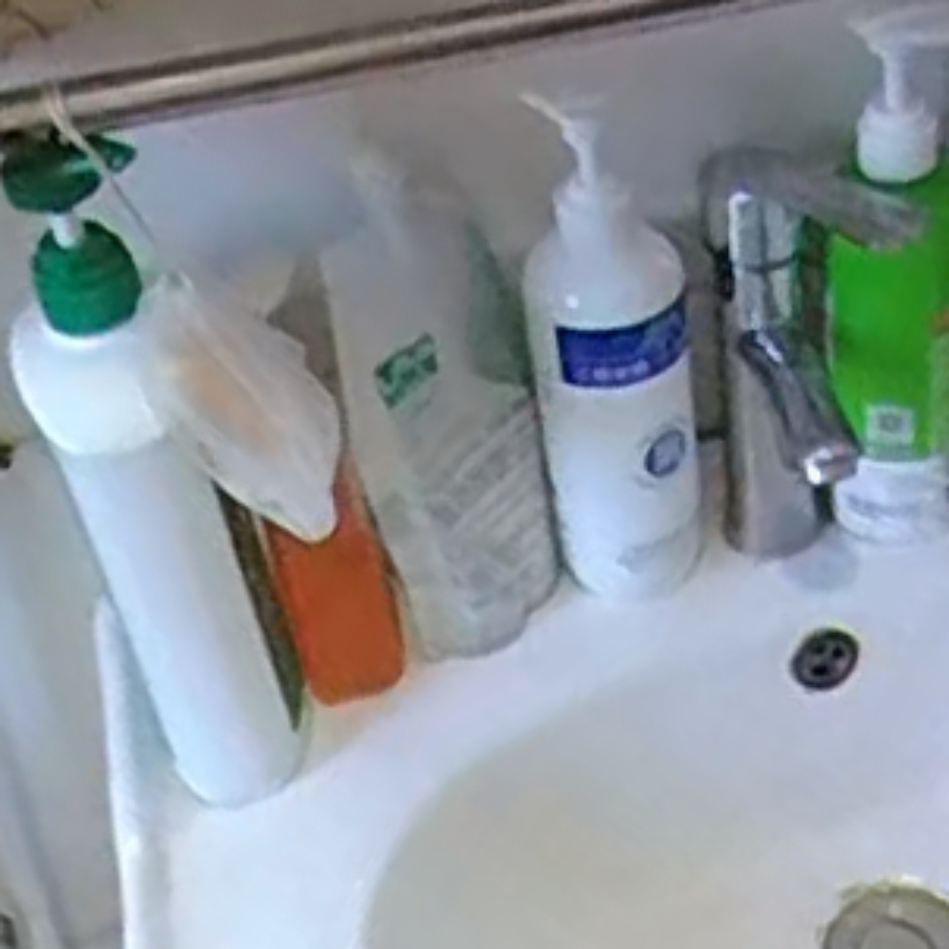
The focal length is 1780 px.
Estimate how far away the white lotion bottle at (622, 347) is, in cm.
74.9
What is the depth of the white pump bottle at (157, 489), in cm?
65.9
